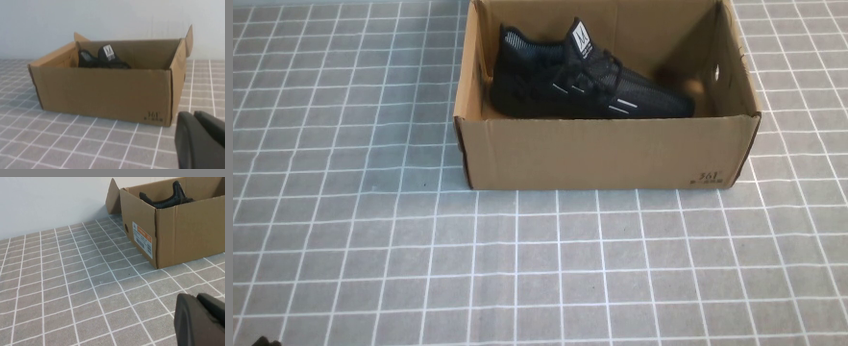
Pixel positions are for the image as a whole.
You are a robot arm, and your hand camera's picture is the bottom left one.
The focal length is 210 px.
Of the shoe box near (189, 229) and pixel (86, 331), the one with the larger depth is the shoe box near (189, 229).
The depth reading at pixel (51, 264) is 0.513 m.
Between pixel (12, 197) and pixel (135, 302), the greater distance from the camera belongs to pixel (12, 197).
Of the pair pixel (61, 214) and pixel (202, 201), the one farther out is pixel (61, 214).
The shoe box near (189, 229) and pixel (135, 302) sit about 0.174 m from each other.
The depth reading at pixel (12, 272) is 0.504 m.
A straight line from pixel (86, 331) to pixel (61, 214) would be 0.500 m long.
